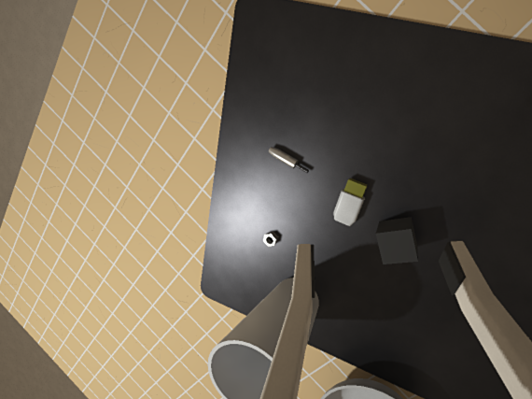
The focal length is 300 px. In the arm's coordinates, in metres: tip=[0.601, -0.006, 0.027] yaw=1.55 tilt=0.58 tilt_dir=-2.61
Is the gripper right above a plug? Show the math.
Plug: at (350, 202)
Where the gripper would land: (393, 187)
Gap right in the image ≈ -0.036 m
Gap up in the image ≈ -0.014 m
Image right, in the arm's axes = (cos(yaw), sin(yaw)) = (cos(1.55), sin(1.55)) = (0.021, 1.000)
Image up, in the arm's axes = (-sin(yaw), cos(yaw)) = (-1.000, 0.021)
Move = gap right × image right + gap up × image up = -0.036 × (0.021, 1.000) + (-0.014) × (-1.000, 0.021) = (0.013, -0.036) m
New position = tip + move = (0.601, -0.006) + (0.013, -0.036) = (0.614, -0.042) m
Length of the move = √(0.013² + (-0.036)²) = 0.038 m
Lined up (within 0.02 m)? 0.038 ≥ 0.02, so no
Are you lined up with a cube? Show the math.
Cube: at (397, 241)
Where the gripper would land: (393, 187)
Gap right in the image ≈ 0.007 m
Gap up in the image ≈ -0.038 m
Image right, in the arm's axes = (cos(yaw), sin(yaw)) = (cos(1.55), sin(1.55)) = (0.021, 1.000)
Image up, in the arm's axes = (-sin(yaw), cos(yaw)) = (-1.000, 0.021)
Move = gap right × image right + gap up × image up = 0.007 × (0.021, 1.000) + (-0.038) × (-1.000, 0.021) = (0.038, 0.006) m
New position = tip + move = (0.601, -0.006) + (0.038, 0.006) = (0.639, 0.000) m
Length of the move = √(0.038² + 0.006²) = 0.038 m
Lined up (within 0.02 m)? 0.038 ≥ 0.02, so no
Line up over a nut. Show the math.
Nut: at (269, 241)
Where the gripper would land: (393, 187)
Gap right in the image ≈ -0.123 m
Gap up in the image ≈ -0.067 m
Image right, in the arm's axes = (cos(yaw), sin(yaw)) = (cos(1.55), sin(1.55)) = (0.021, 1.000)
Image up, in the arm's axes = (-sin(yaw), cos(yaw)) = (-1.000, 0.021)
Move = gap right × image right + gap up × image up = -0.123 × (0.021, 1.000) + (-0.067) × (-1.000, 0.021) = (0.064, -0.124) m
New position = tip + move = (0.601, -0.006) + (0.064, -0.124) = (0.665, -0.130) m
Length of the move = √(0.064² + (-0.124)²) = 0.140 m
Lined up to begin with (within 0.02 m)? 0.140 ≥ 0.02, so no
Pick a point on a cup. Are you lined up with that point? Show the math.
Cup: at (245, 363)
Where the gripper would land: (393, 187)
Gap right in the image ≈ -0.115 m
Gap up in the image ≈ -0.151 m
Image right, in the arm's axes = (cos(yaw), sin(yaw)) = (cos(1.55), sin(1.55)) = (0.021, 1.000)
Image up, in the arm's axes = (-sin(yaw), cos(yaw)) = (-1.000, 0.021)
Move = gap right × image right + gap up × image up = -0.115 × (0.021, 1.000) + (-0.151) × (-1.000, 0.021) = (0.149, -0.118) m
New position = tip + move = (0.601, -0.006) + (0.149, -0.118) = (0.750, -0.124) m
Length of the move = √(0.149² + (-0.118)²) = 0.190 m
Lined up (within 0.02 m)? 0.190 ≥ 0.02, so no
